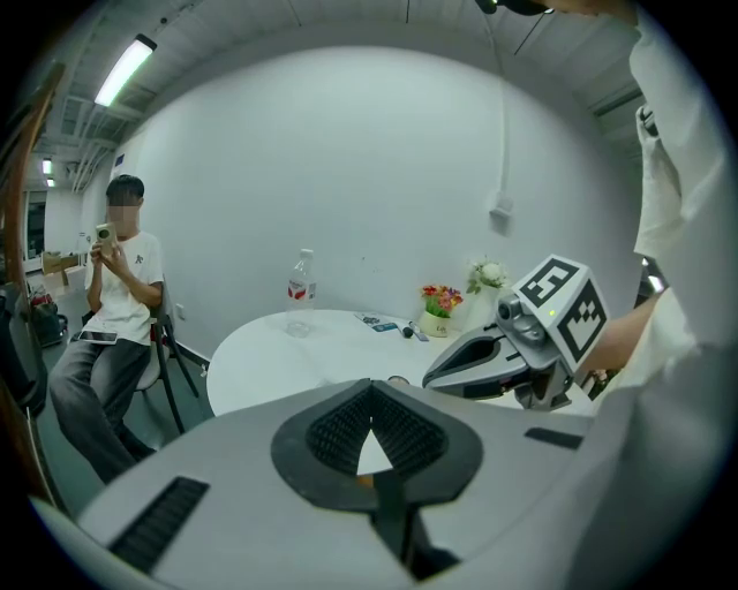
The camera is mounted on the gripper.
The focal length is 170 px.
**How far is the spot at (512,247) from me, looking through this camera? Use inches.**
25.1 in

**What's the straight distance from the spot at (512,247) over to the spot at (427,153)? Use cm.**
55.2 cm

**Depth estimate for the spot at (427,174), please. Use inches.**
23.9 in

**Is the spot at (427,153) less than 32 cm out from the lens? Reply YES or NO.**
NO

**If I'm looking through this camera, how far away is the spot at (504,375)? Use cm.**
12.3 cm

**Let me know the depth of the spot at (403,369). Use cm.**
40.9 cm

